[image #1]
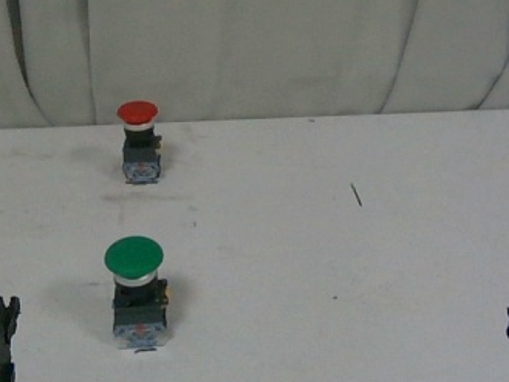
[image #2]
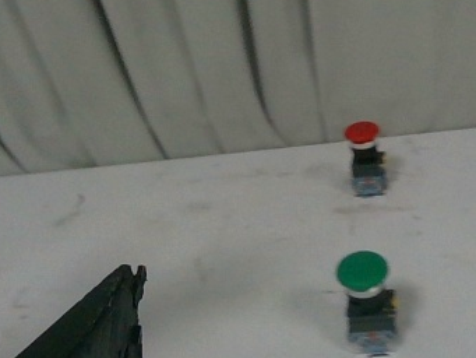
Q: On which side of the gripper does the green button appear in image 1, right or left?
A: left
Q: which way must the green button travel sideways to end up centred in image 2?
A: left
